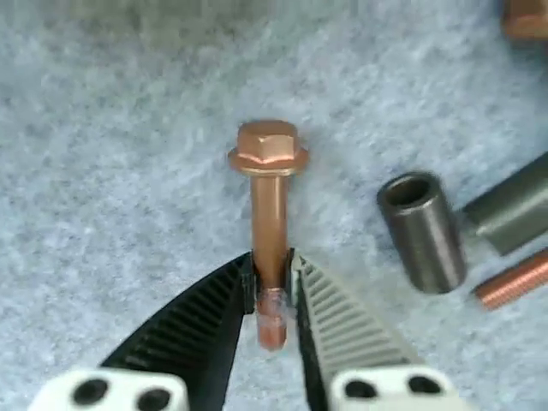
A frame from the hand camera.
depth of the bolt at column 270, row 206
4.0 inches.
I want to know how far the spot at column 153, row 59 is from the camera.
3.6 inches.
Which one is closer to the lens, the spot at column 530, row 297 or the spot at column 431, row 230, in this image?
The spot at column 431, row 230.
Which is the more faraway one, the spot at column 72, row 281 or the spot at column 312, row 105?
The spot at column 72, row 281.
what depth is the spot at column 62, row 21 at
3.4 inches.
